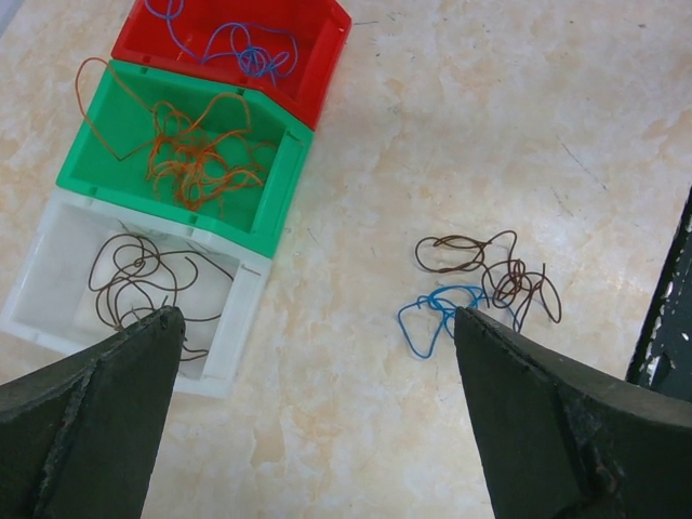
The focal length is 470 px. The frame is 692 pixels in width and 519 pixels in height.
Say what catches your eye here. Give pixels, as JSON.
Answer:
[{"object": "blue strand", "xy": [424, 319]}]

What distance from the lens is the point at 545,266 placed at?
0.413m

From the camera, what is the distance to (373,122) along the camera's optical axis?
17.63 inches

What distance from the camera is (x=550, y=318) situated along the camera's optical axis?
404 mm

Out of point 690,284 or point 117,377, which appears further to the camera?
point 690,284

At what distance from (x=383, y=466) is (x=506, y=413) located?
0.306 meters

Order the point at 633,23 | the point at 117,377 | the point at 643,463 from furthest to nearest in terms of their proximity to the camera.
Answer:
1. the point at 633,23
2. the point at 117,377
3. the point at 643,463

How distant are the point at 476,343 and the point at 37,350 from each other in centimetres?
43.4

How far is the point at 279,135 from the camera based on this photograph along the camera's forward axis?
1.367 ft

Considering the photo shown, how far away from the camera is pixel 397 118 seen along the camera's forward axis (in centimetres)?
44.8

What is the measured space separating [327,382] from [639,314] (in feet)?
0.877

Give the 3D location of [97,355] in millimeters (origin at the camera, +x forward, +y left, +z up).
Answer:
(96, 53, -21)

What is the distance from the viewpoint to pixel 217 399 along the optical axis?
1.309ft

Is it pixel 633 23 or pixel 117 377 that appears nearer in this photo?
pixel 117 377

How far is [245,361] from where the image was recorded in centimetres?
40.5

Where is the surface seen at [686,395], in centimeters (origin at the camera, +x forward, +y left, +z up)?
(38.5, -26.9, -10.8)

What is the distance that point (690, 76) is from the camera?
1.456 feet

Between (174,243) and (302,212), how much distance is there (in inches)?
4.78
